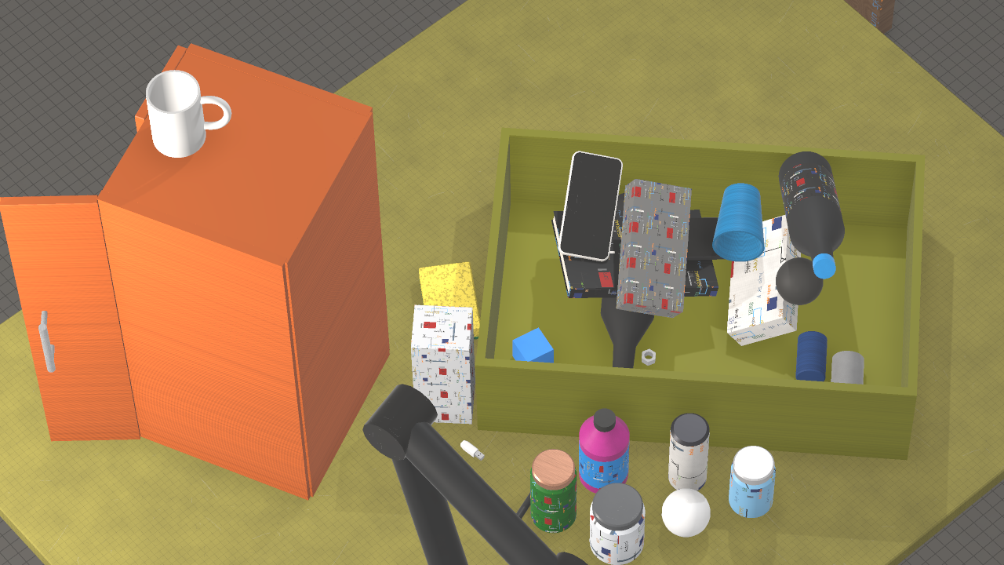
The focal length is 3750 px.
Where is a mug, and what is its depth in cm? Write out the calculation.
Position in the image: (180, 113)
Edges: (149, 83), (205, 139)
Apparent size = sqrt((205 - 149)^2 + (139 - 83)^2) = 79 px
True size ≈ 10.2 cm
Depth = focal length * true size / apparent size = 3750 * 10.2 / 79 = 484.2 cm
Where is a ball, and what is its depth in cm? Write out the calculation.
Position in the image: (798, 282)
Edges: (785, 262), (811, 301)
Apparent size = sqrt((811 - 785)^2 + (301 - 262)^2) = 47 px
True size ≈ 6.4 cm
Depth = focal length * true size / apparent size = 3750 * 6.4 / 47 = 510.6 cm
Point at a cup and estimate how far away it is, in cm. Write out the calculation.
Position in the image: (740, 224)
Edges: (735, 260), (751, 185)
Apparent size = sqrt((751 - 735)^2 + (260 - 185)^2) = 77 px
True size ≈ 10.9 cm
Depth = focal length * true size / apparent size = 3750 * 10.9 / 77 = 530.8 cm
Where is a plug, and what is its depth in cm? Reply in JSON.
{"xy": [471, 450], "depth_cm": 521.7}
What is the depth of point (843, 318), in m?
5.339
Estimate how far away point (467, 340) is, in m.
5.100
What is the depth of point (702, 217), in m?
5.327
